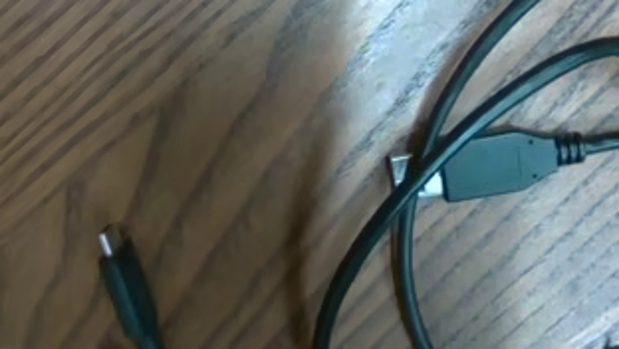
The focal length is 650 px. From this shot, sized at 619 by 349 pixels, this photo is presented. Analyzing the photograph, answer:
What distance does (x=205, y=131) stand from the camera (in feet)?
0.56

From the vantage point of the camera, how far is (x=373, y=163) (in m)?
0.17

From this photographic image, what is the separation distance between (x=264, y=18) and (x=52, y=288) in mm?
96

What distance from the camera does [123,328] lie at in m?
0.18

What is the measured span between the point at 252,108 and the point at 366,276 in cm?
5.5

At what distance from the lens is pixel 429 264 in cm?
17.7

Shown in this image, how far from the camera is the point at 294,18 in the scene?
16.5 centimetres

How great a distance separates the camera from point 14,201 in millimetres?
176

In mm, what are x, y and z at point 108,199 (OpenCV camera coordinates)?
(-55, 7, 175)

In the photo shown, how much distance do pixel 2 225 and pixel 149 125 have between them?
51 millimetres

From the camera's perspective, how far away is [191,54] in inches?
6.58

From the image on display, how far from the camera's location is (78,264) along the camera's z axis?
179 mm

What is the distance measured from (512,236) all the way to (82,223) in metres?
0.12

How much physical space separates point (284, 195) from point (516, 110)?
0.07 metres

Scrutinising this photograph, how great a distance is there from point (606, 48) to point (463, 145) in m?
0.04

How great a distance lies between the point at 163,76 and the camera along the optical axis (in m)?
0.17

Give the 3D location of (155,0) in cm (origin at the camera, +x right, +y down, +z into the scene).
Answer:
(-4.0, -4.5, 16.4)

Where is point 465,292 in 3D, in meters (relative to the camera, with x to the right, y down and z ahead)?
(0.043, 0.032, 0.178)
